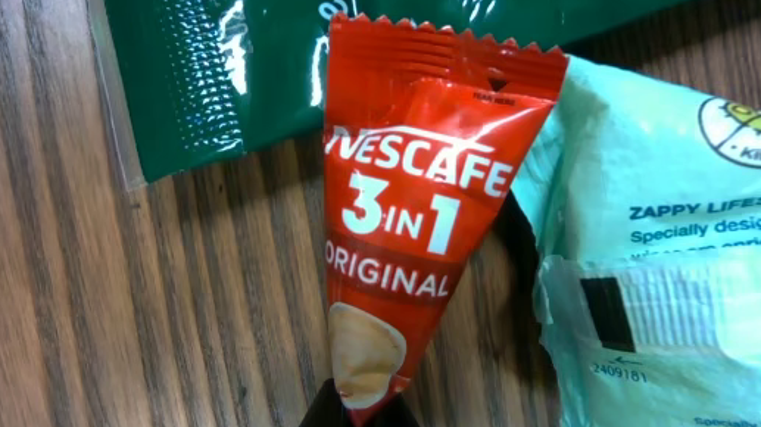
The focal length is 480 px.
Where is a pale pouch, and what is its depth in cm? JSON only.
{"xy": [664, 170], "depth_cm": 6.2}
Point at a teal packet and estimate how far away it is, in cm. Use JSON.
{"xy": [209, 28], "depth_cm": 8.1}
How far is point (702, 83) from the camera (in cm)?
9.0
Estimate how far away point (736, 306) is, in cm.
5.8
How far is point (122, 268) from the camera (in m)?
0.101
